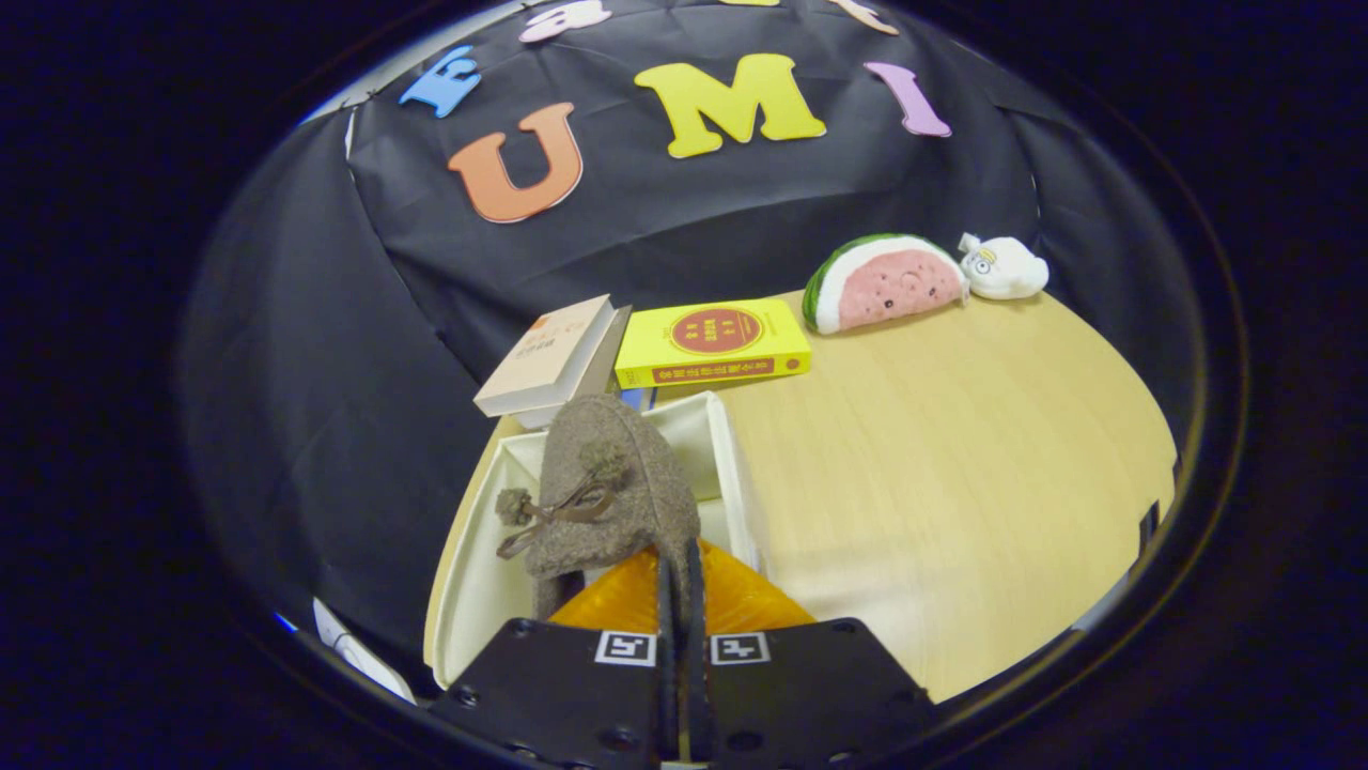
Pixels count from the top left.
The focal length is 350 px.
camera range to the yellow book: 47 cm
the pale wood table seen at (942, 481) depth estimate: 25 cm
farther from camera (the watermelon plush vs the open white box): the watermelon plush
